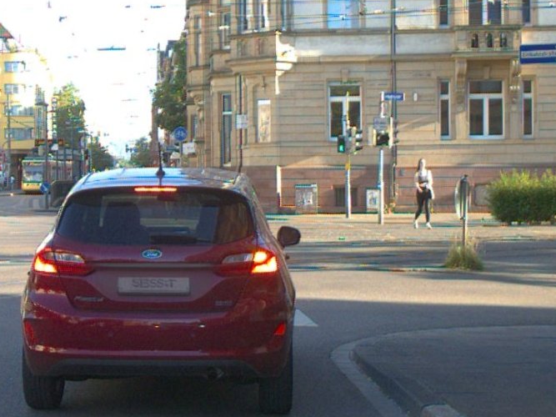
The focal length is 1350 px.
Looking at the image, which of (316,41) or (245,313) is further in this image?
(316,41)

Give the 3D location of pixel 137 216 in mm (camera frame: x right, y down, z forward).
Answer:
(-809, 44, 7754)

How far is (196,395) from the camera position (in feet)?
29.5

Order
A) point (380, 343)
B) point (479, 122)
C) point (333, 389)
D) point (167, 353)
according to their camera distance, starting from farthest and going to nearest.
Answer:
1. point (479, 122)
2. point (380, 343)
3. point (333, 389)
4. point (167, 353)

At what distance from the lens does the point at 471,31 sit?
48.5 metres

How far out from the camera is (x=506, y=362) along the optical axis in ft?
33.1

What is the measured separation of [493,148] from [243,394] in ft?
136

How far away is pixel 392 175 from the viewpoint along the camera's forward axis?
49.6m

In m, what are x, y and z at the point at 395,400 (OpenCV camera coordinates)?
(0.77, 1.20, 8.98)

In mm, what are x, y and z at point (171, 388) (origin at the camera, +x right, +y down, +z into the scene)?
(-733, 1171, 9202)

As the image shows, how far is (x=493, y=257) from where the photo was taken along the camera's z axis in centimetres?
2242

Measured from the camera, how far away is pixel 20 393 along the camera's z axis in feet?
29.8

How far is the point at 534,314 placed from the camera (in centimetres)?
1495

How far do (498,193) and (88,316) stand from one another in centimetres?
3351

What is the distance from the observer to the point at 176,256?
25.3 feet

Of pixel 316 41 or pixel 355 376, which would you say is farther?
pixel 316 41

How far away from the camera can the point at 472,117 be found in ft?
181

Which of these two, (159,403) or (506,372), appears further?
(506,372)

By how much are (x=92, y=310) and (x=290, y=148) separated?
42.2 meters

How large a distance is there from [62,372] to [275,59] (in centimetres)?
4167

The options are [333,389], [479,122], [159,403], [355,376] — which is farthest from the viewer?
[479,122]

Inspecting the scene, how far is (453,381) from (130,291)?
2.45m

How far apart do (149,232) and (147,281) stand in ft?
0.90
